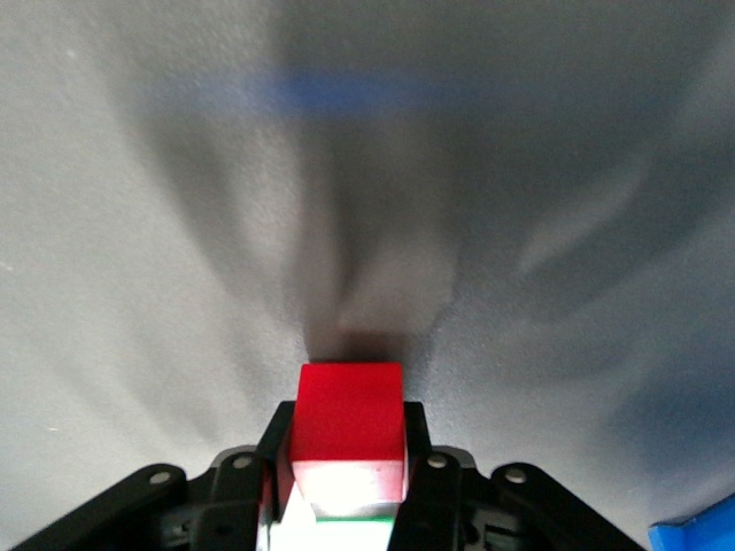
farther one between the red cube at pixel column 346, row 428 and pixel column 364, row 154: The red cube at pixel column 346, row 428.
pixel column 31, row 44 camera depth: 8.0 cm.
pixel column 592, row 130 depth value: 9.1 cm.
